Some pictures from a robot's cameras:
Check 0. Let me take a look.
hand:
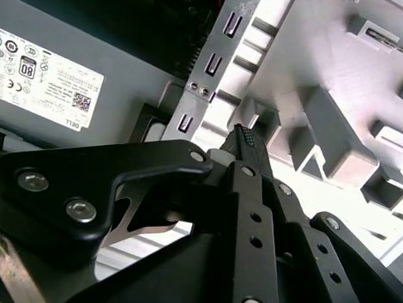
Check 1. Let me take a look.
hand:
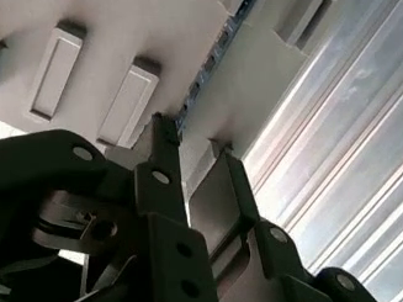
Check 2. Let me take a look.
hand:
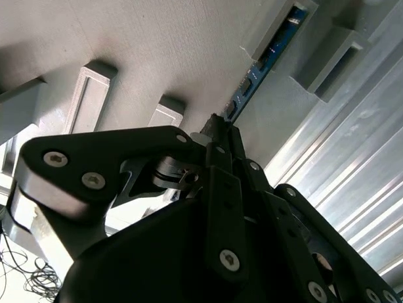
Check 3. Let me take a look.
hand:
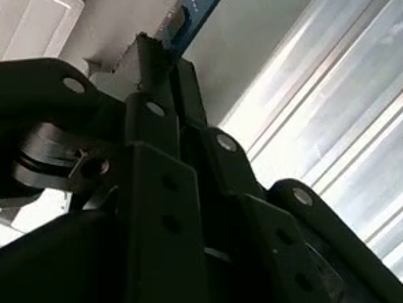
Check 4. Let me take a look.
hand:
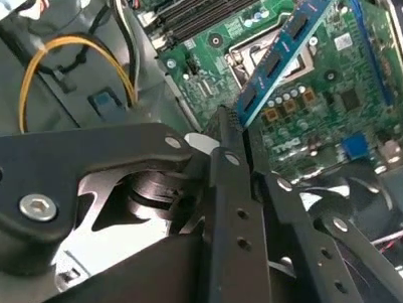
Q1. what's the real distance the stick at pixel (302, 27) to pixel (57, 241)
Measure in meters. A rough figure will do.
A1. approximately 0.12m

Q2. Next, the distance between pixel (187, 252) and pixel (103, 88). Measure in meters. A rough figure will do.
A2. approximately 0.31m

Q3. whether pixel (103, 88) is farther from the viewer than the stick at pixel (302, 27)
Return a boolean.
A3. true

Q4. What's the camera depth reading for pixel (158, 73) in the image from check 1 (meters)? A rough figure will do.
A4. approximately 0.29m

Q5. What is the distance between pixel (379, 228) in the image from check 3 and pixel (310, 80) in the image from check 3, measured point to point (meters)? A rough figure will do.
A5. approximately 0.09m

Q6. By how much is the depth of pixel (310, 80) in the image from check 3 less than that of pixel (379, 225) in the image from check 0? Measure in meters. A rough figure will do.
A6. 0.20m

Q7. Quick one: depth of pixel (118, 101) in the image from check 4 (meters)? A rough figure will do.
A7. approximately 0.38m

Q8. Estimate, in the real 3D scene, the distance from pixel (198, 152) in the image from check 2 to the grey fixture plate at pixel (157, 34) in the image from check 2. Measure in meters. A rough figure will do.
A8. approximately 0.08m

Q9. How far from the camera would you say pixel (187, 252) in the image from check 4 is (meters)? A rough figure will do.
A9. approximately 0.08m

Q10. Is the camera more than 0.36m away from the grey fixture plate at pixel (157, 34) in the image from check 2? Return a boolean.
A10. false

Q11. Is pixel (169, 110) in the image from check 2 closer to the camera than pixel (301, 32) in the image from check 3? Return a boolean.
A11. true

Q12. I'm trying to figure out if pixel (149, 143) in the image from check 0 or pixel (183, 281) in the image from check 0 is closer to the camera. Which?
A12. pixel (183, 281) in the image from check 0

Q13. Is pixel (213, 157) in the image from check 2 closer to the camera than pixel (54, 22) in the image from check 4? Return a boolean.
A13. true

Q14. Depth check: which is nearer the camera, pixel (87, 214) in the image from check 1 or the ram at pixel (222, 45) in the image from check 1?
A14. pixel (87, 214) in the image from check 1

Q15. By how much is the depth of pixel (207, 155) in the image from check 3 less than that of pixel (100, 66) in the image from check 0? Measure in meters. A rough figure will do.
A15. 0.08m

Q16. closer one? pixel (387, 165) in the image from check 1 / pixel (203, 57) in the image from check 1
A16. pixel (203, 57) in the image from check 1

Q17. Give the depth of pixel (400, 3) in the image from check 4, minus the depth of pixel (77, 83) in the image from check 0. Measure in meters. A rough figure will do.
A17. 0.05m

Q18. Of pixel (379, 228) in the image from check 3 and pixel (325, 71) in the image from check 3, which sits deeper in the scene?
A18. pixel (379, 228) in the image from check 3

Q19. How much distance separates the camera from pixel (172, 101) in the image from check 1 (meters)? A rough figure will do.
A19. approximately 0.30m

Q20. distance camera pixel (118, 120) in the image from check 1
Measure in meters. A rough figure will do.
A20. approximately 0.30m

